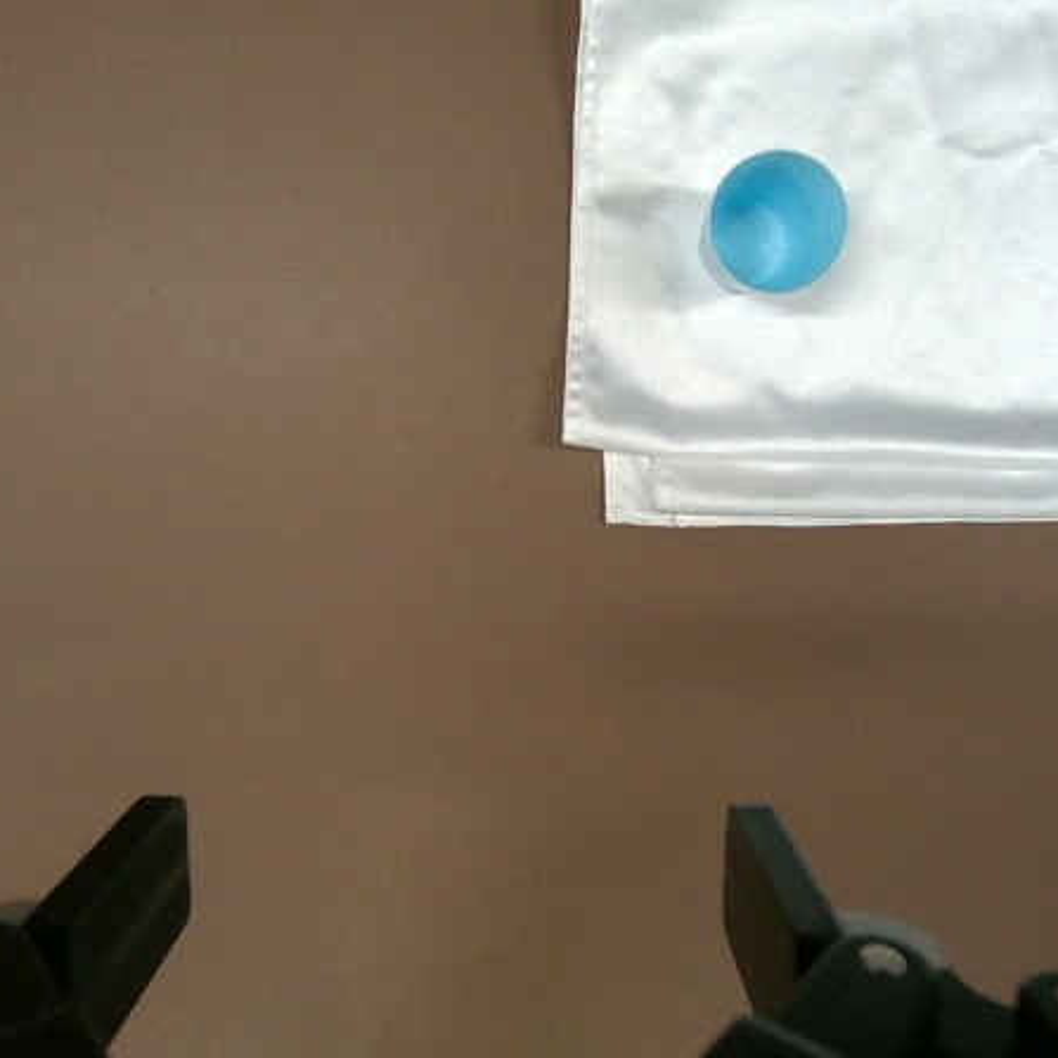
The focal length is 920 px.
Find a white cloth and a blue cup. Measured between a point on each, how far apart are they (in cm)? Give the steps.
White cloth: at (1033, 100), depth ~ 55.4 cm
Blue cup: at (775, 230), depth ~ 56.4 cm
Gap across the image ~ 17.4 cm
Depth gap = 56.4 - 55.4 = 1.0 cm
Total distance = sqrt(gap across the image**2 + depth gap**2) = sqrt(17.4**2 + 1.0**2) = 17.4 cm
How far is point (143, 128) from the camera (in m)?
0.570
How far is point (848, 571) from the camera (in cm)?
59.6
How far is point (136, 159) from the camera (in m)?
0.573
